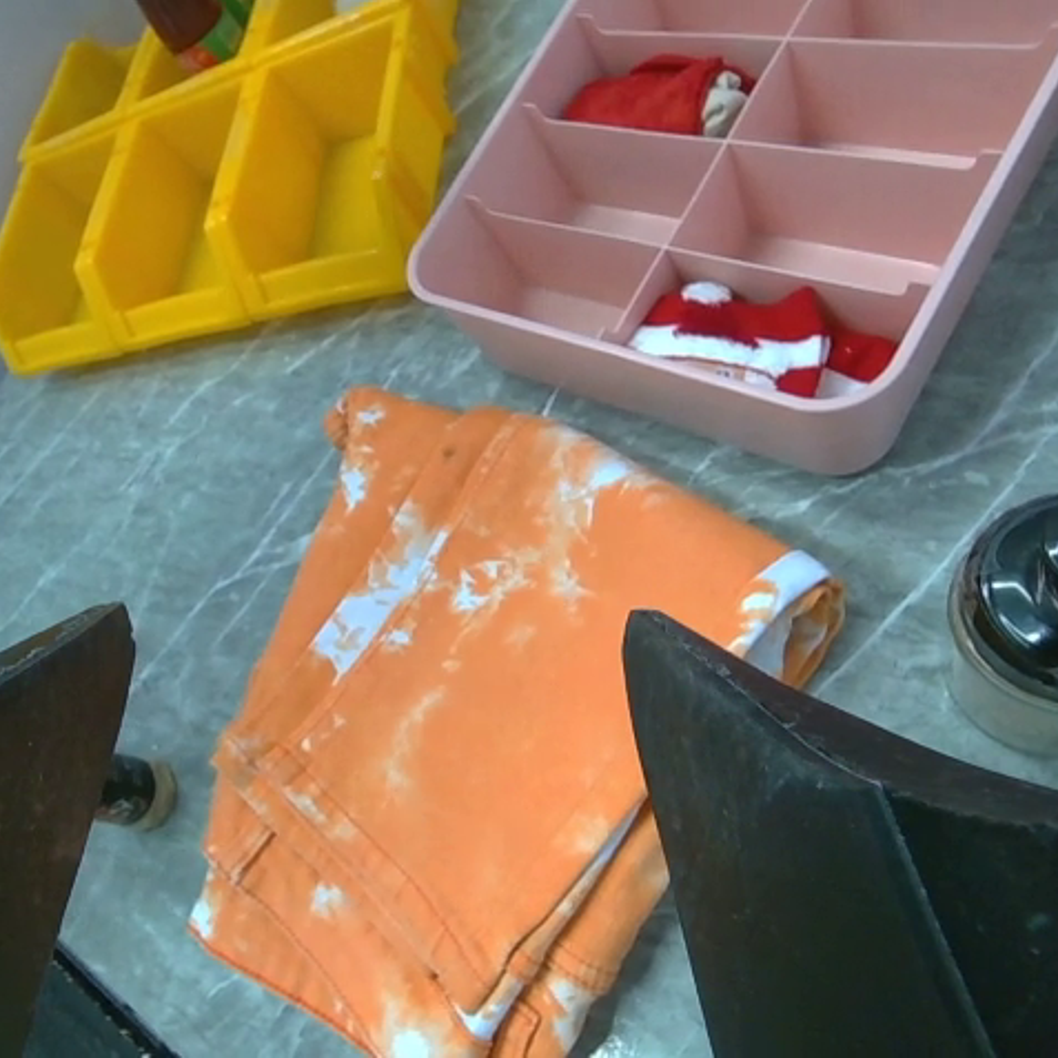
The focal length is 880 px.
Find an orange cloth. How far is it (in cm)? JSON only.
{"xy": [438, 870], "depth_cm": 36.7}
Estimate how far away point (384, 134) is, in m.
0.499
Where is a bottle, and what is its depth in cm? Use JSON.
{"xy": [191, 38], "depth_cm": 62.5}
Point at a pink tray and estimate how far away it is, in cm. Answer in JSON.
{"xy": [877, 165], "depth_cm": 35.9}
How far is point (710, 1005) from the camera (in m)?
0.106
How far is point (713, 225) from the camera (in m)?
0.406
